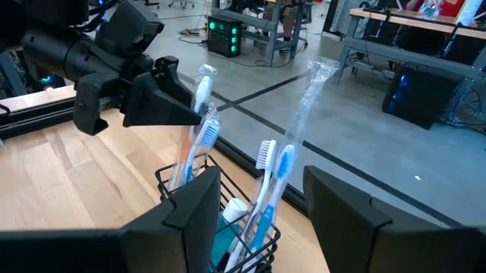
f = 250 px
Compute the lateral displacement of the toothbrush seen at 266,159 from the center of the fingertips. Report lengths in centimetres. Leave out the unit. Use signs: + is right.
1.3
From this vantage point, how far off is the toothbrush seen at 266,159, in centimetres? Leave out the unit.
24.4
